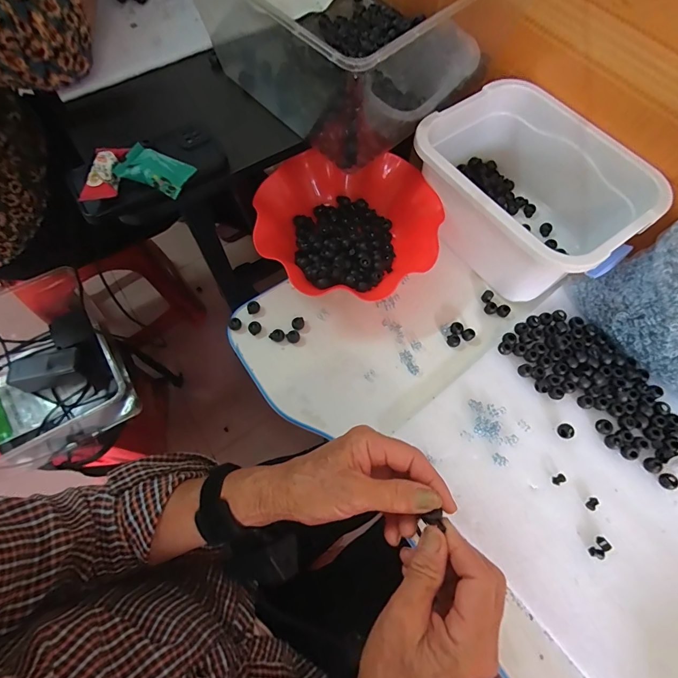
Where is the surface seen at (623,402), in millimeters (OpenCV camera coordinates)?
(311, 70, 417)

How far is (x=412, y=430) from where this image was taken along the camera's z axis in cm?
41.4

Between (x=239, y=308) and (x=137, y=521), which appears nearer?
(x=137, y=521)

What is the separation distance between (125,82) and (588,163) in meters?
0.610

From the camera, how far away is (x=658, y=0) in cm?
34.5

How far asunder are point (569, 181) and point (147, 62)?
1.913ft

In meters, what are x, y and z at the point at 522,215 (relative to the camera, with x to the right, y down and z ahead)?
(0.261, -0.175, 0.539)

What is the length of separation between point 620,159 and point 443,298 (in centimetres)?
24.4

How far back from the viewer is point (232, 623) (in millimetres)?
366

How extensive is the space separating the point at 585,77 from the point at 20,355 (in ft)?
3.358

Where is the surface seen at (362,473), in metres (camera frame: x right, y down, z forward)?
(0.017, 0.100, 0.281)

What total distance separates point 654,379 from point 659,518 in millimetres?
145

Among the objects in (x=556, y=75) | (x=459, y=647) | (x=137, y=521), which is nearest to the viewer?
(x=459, y=647)

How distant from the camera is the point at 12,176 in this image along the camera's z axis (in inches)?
23.22

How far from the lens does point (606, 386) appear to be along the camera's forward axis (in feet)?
1.390

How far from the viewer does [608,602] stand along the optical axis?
1.171 ft

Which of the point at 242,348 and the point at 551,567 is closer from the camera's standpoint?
the point at 551,567

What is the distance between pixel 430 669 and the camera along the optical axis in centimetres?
22.3

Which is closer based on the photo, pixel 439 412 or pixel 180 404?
pixel 439 412

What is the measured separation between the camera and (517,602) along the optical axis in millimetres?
360

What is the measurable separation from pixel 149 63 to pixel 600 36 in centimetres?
54.5

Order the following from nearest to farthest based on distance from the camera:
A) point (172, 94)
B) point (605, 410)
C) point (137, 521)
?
point (137, 521) → point (605, 410) → point (172, 94)

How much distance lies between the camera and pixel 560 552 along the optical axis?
1.214 feet
